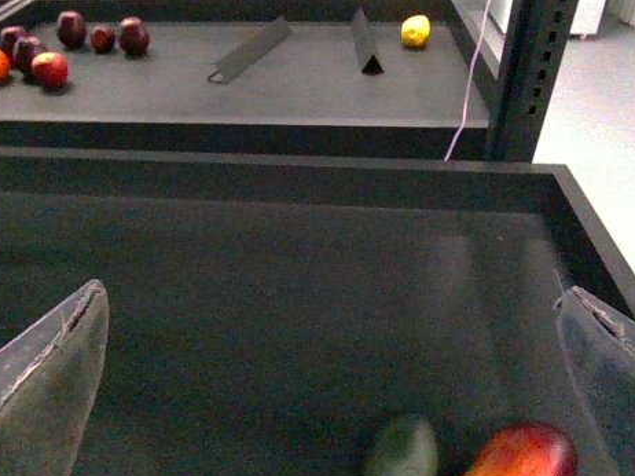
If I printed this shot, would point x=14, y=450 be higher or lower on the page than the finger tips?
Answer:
lower
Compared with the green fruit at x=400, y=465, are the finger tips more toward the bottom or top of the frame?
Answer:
top
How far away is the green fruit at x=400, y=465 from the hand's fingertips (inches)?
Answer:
~15.7 in
